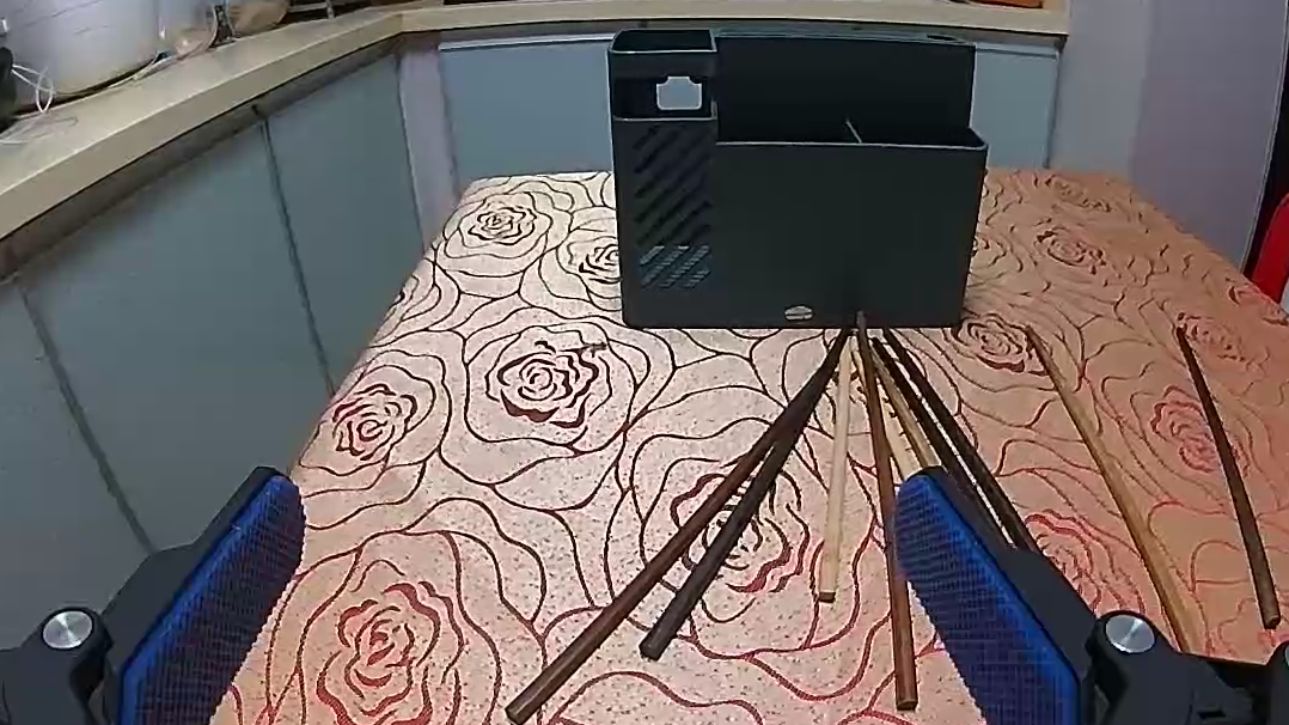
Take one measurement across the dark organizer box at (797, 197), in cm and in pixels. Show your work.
Physical span ≈ 16.6 cm
Edges: (797, 37), (797, 326)
Apparent span = 326 − 37 = 289 px
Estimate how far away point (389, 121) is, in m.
1.252
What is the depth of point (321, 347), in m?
1.035
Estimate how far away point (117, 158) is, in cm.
59.5
